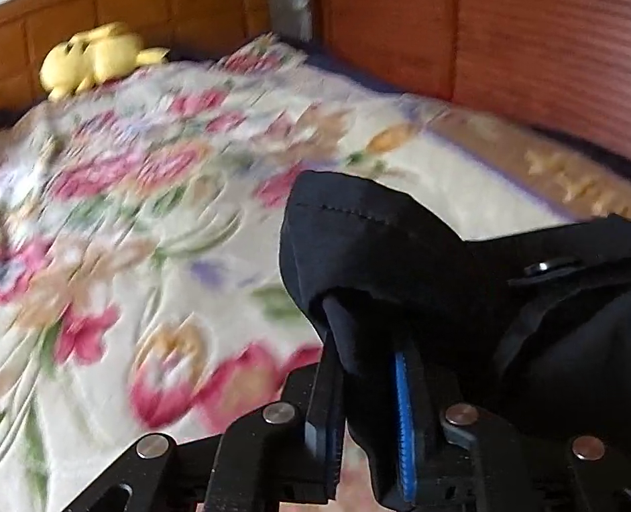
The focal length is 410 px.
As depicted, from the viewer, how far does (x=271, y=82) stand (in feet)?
3.52

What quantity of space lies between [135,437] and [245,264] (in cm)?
24.1

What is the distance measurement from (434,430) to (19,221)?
817 millimetres

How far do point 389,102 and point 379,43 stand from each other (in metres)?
0.53

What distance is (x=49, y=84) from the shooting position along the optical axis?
109.6cm

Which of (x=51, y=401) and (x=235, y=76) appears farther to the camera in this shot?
(x=235, y=76)

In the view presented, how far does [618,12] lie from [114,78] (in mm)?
1400

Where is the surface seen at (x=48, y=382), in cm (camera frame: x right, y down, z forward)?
(-28.8, 13.6, 35.8)

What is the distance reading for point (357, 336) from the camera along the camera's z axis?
0.10 meters

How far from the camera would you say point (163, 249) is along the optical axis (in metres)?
0.52

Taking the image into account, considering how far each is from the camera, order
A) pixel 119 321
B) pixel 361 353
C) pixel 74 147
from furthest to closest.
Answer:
pixel 74 147
pixel 119 321
pixel 361 353

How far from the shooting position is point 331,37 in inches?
53.03

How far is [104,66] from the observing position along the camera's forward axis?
1.14 m

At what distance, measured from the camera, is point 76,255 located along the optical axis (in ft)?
1.76

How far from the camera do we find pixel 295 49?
4.302 feet

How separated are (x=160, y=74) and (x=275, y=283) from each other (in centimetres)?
103.8

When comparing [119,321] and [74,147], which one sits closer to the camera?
[119,321]

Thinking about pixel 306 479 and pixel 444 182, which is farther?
pixel 444 182

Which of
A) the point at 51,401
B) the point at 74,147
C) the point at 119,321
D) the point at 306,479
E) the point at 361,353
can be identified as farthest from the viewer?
the point at 74,147

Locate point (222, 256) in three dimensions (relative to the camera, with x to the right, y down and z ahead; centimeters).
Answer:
(-11.5, 0.1, 50.2)

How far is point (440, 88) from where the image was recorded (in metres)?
0.96

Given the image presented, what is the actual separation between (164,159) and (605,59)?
85.1cm

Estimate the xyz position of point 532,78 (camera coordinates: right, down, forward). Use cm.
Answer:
(43.4, -36.2, 70.2)
